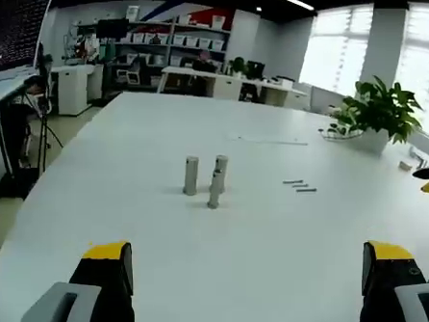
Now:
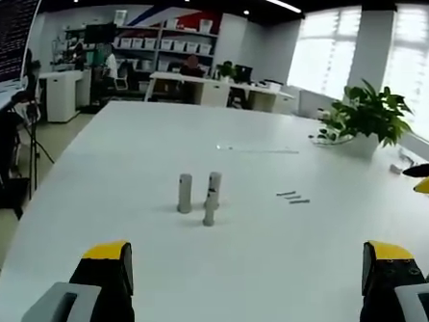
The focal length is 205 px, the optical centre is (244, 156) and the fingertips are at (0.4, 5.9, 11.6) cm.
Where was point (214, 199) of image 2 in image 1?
[219, 181]
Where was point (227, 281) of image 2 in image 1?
[228, 262]
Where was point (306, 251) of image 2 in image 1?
[310, 238]
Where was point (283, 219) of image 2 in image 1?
[289, 207]
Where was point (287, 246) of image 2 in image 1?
[291, 232]
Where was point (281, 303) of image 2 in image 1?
[282, 289]
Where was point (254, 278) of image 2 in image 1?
[256, 261]
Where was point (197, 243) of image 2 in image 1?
[201, 225]
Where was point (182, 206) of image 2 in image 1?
[187, 189]
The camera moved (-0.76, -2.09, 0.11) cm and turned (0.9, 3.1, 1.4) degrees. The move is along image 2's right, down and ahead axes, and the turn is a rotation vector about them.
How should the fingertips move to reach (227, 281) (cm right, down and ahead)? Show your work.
Match in image 1: (228, 262)
Lens distortion: too large to triangulate
Depth by eye ≈ 22.0 cm
Right of the camera ≈ -2.1 cm
Down from the camera ≈ 15.4 cm
From the fingertips = (right, down, depth) − fingertips = (-2.1, 15.4, 22.0) − (0.4, 5.9, 11.6) = (-2.5, 9.5, 10.4) cm
Would closing now pinch that exact spot? no
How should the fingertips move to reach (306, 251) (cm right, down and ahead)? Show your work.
Match in image 1: (310, 238)
Lens distortion: too large to triangulate
Depth by eye ≈ 29.0 cm
Right of the camera ≈ 9.8 cm
Down from the camera ≈ 15.0 cm
From the fingertips = (right, down, depth) − fingertips = (9.8, 15.0, 29.0) − (0.4, 5.9, 11.6) = (9.4, 9.1, 17.4) cm
Would closing now pinch that exact spot? no
